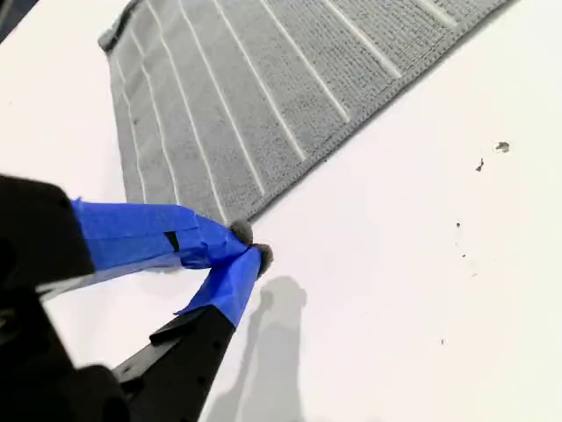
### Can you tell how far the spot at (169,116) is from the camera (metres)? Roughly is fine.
0.26 metres

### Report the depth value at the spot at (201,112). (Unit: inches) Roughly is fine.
9 inches

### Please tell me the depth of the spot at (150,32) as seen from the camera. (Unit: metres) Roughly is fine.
0.31 metres

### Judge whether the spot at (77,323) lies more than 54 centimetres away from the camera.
No

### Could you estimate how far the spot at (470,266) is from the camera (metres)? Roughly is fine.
0.13 metres

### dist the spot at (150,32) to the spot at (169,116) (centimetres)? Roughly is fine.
9 centimetres

